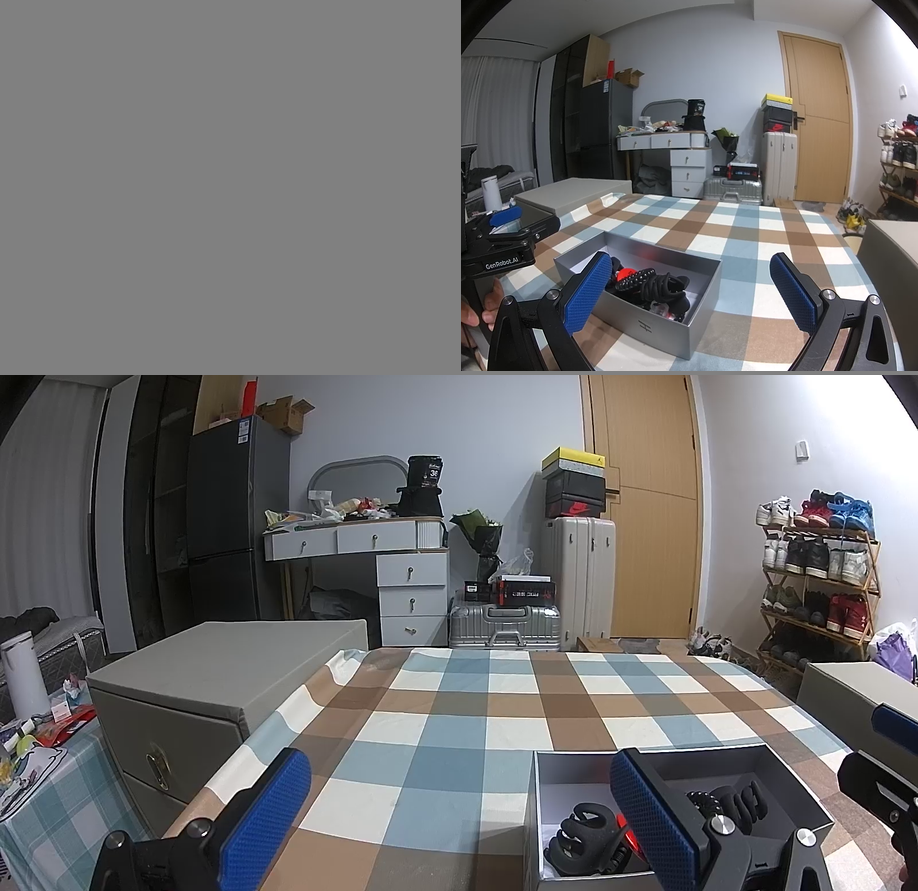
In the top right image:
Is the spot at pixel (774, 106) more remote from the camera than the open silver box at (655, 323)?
Yes.
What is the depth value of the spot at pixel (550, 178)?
237 centimeters.
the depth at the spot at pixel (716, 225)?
42 centimeters.
